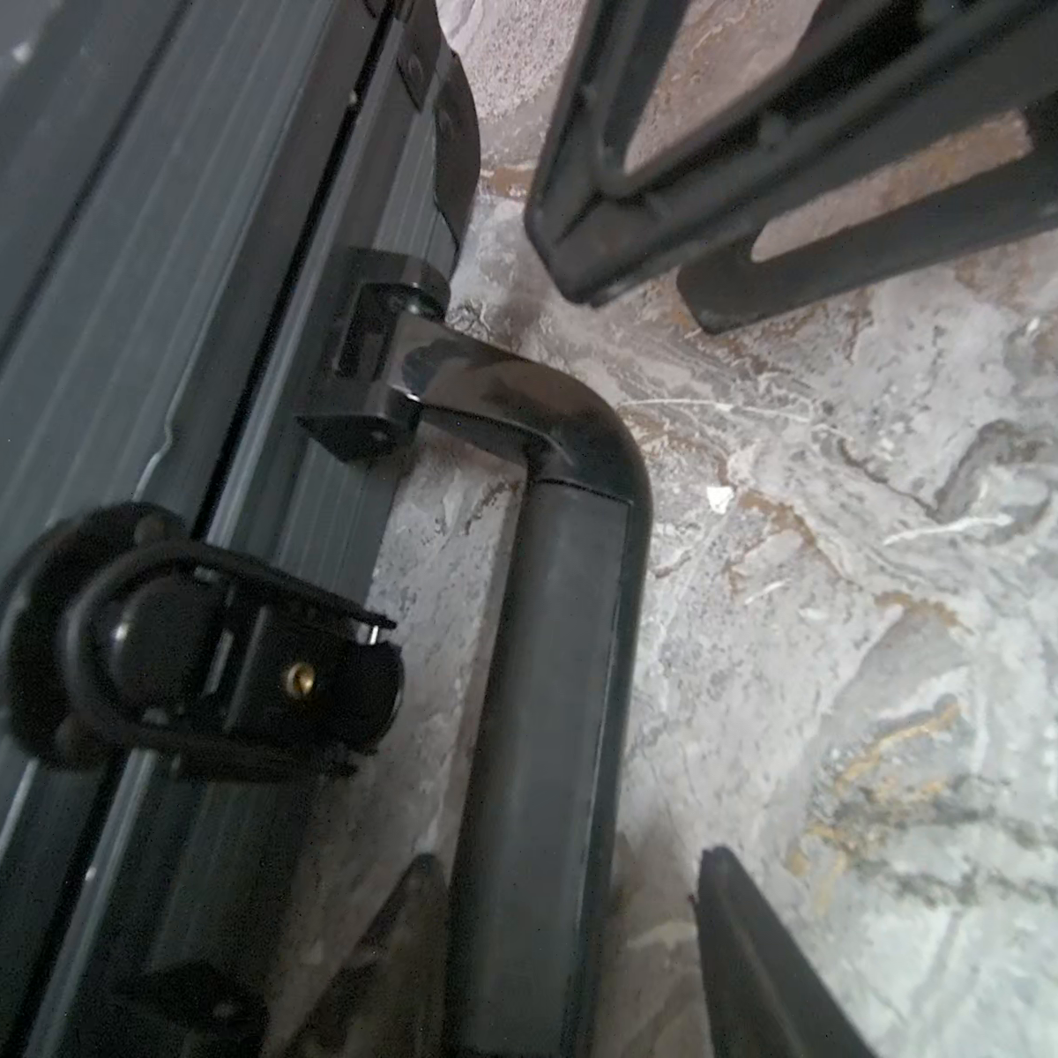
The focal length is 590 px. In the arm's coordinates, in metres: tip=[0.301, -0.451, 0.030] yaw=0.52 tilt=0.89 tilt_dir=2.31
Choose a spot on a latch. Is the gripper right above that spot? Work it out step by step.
Latch: pixel (161, 644)
Going straight down, the gripper lands at: (574, 876)
Offset right in the image: about -0.044 m
Offset up in the image: about 0.028 m
Image right, in the arm's axes = (cos(yaw), sin(yaw)) = (cos(0.52), sin(0.52)) = (0.868, 0.497)
Image up, in the arm's axes = (-sin(yaw), cos(yaw)) = (-0.497, 0.868)
Move = offset right * image right + offset up * image up = -0.044 * (0.868, 0.497) + 0.028 * (-0.497, 0.868) = (-0.052, 0.002) m
Goal = tip + move = (0.301, -0.451) + (-0.052, 0.002) = (0.249, -0.449) m
Length of the move = sqrt((-0.052)^2 + 0.002^2) = 0.052 m
Lined up (within 0.02 m)? 0.052 >= 0.02, so no
